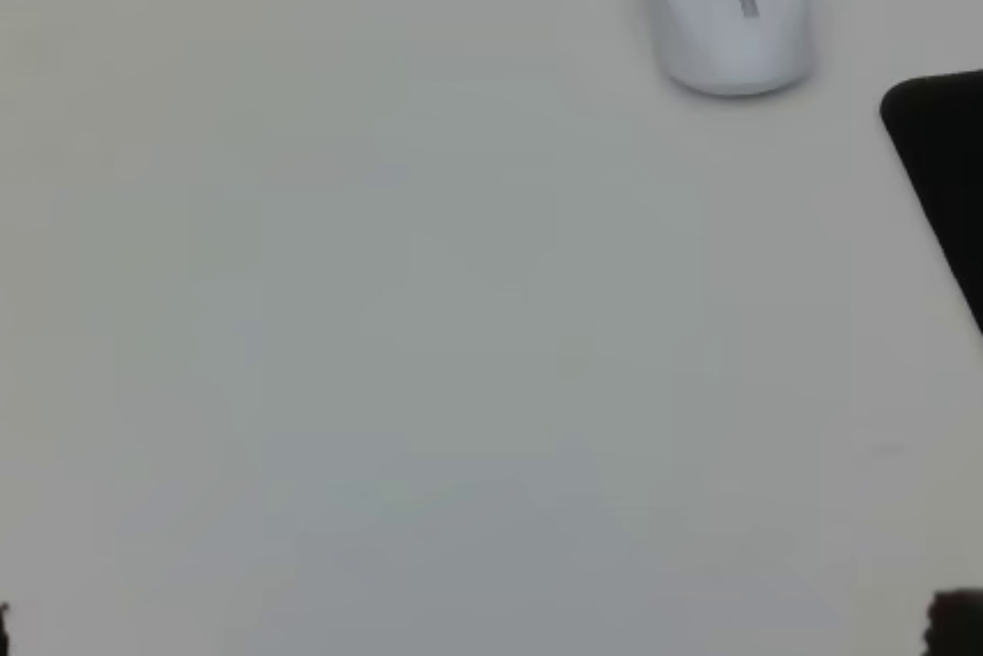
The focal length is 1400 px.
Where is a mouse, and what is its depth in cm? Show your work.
Location: (730, 14)
Endpoints: (652, 18), (808, 9)
Size in pixels = sqrt((808 - 652)^2 + (18 - 9)^2) = 156 px
Physical size ≈ 6.0 cm
Distance from the camera = focal length * physical size / size in pixels = 1400 * 6.0 / 156 = 53.8 cm
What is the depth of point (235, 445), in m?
0.44
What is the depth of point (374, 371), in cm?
45.7
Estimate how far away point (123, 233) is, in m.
0.50
